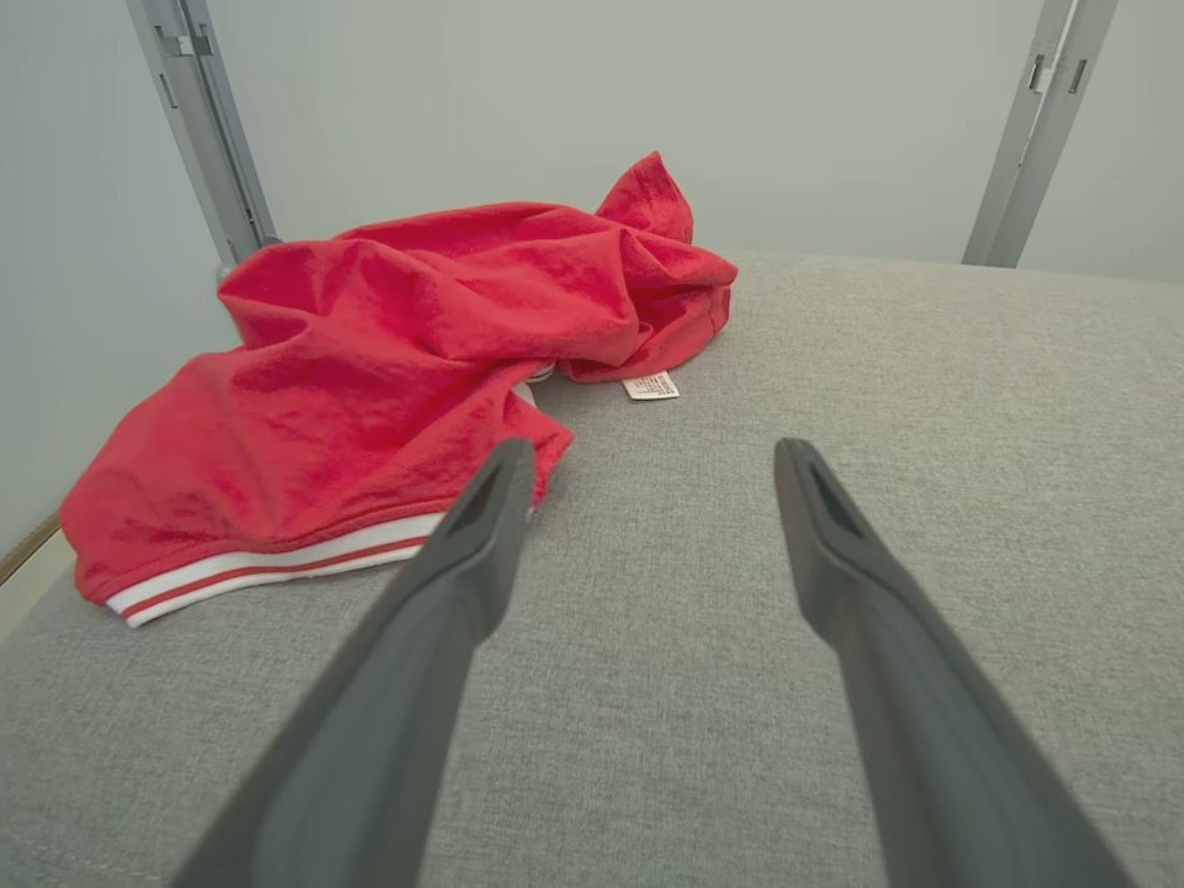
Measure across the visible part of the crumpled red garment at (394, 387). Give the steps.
True size ≈ 31.1 cm
Opposite edges: (90, 465), (729, 302)
Size in pixels = sqrt((729 - 90)^2 + (465 - 302)^2) = 659 px
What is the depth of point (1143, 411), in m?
0.308
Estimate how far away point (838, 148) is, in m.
0.727
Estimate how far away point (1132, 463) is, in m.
0.277
